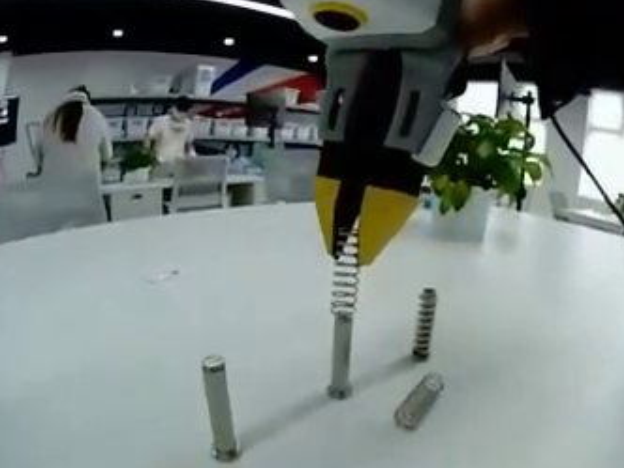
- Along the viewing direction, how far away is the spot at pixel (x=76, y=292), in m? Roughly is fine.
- about 0.45 m
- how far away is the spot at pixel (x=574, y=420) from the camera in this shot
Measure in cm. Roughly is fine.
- about 20 cm
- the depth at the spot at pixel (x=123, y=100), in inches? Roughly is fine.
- about 190 in
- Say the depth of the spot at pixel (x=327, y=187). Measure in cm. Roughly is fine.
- about 23 cm
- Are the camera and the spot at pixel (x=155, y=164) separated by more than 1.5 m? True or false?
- true
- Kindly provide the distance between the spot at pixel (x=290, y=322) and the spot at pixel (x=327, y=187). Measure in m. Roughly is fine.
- about 0.18 m
